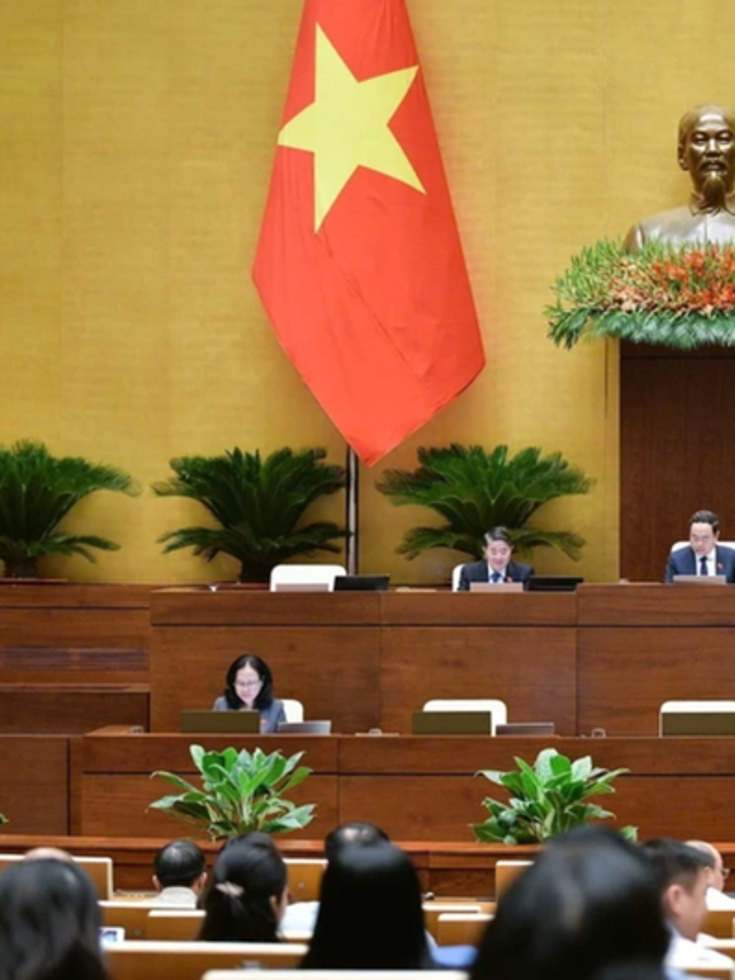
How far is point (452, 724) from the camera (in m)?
17.45
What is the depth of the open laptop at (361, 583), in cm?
1970.3
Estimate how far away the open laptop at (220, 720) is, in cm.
1768.7
